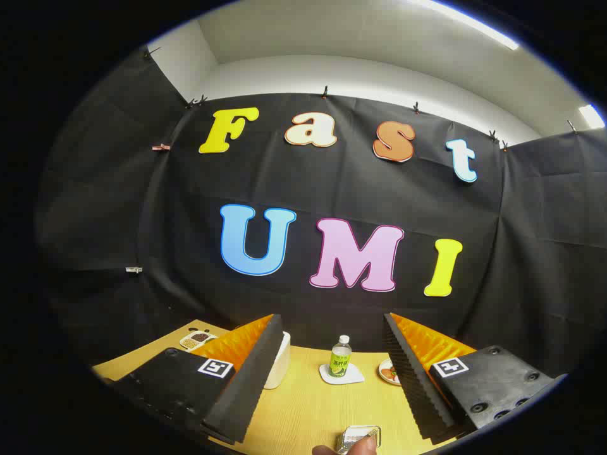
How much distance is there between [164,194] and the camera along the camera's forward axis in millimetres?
897

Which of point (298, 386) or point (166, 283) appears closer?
point (298, 386)

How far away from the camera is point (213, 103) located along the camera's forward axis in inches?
35.98

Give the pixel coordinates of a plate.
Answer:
(389, 371)

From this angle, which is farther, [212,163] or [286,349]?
[212,163]

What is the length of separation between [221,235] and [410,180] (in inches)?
33.04

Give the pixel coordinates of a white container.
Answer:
(278, 363)

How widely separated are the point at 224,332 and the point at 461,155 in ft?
4.844

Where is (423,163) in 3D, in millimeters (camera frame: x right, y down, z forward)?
(514, -334, 758)

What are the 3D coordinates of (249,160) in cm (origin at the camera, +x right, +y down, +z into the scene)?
(-24.5, -33.4, 85.1)

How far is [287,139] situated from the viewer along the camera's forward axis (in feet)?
2.742

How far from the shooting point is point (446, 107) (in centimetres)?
78.9

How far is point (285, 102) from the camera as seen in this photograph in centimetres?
85.4

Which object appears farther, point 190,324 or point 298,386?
point 190,324

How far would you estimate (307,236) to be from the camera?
0.802m

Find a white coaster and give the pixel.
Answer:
(355, 378)

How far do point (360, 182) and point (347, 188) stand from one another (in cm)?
5.7

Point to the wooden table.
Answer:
(306, 404)

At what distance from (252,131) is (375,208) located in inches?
27.28

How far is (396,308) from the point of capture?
74.1 cm

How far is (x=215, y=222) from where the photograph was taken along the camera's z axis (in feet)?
2.801
